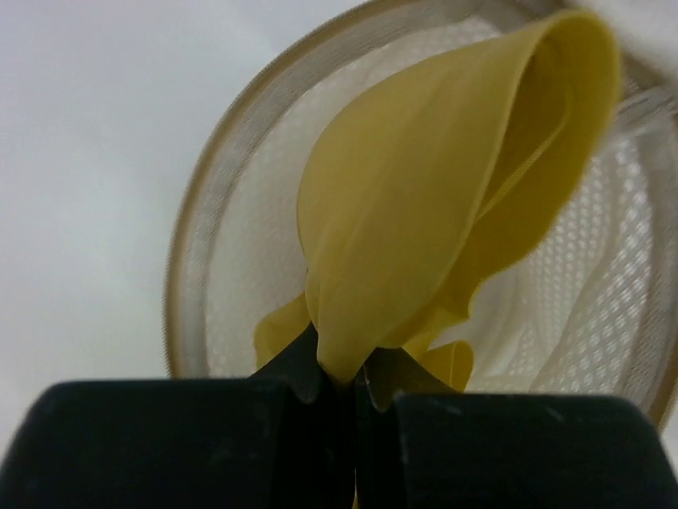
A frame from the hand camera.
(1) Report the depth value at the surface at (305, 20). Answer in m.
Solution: around 0.260 m
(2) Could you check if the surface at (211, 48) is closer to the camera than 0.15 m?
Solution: nope
